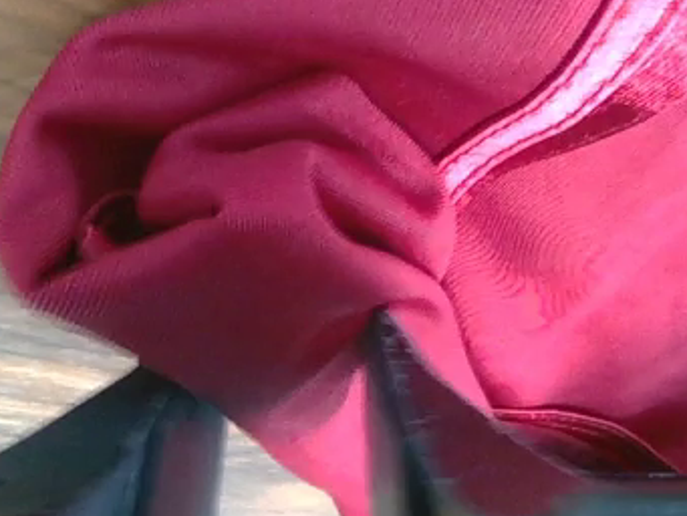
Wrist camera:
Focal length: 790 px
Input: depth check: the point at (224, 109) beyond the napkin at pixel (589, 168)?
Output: No.
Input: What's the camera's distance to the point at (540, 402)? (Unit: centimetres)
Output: 21.3 centimetres.
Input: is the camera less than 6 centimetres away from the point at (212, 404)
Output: No.
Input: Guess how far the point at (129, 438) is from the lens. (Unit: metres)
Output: 0.086 metres.
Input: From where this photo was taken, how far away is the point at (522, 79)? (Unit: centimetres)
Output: 10.5 centimetres.
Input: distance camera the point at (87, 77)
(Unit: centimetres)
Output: 9.5 centimetres.
